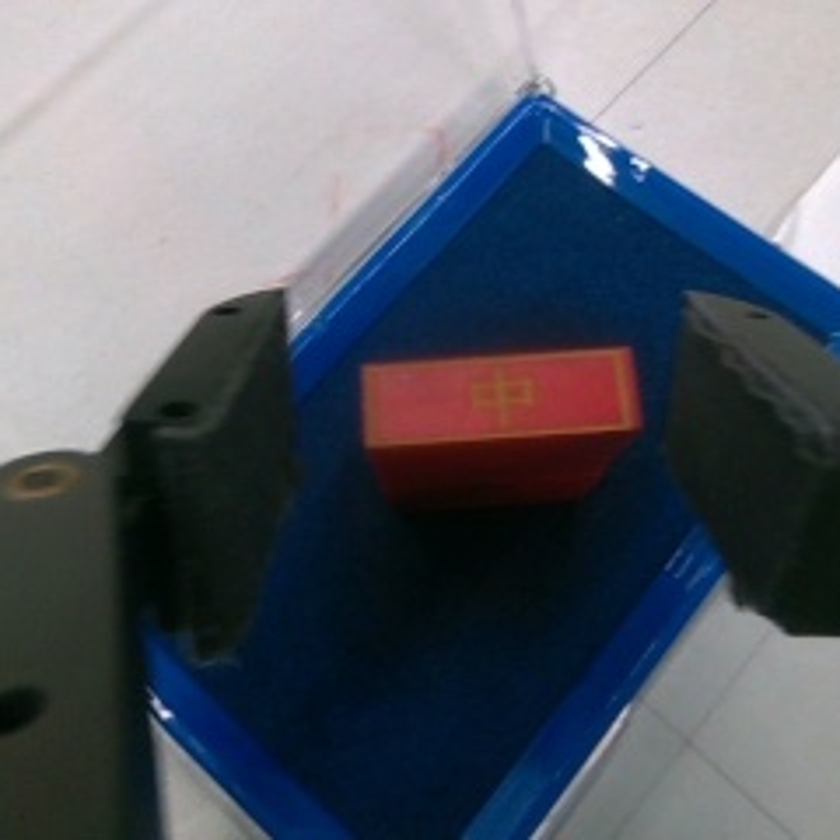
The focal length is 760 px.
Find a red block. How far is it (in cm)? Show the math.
Pixel: (495, 421)
Endpoints: (366, 436), (639, 421)
Apparent size = √((639 - 366)² + (436 - 421)²) = 273 px
Physical size ≈ 3.2 cm
Distance = focal length · physical size / apparent size = 760 · 3.2 / 273 = 8.9 cm
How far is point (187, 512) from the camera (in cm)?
7.7
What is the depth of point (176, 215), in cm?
16.5
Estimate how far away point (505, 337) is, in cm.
13.8
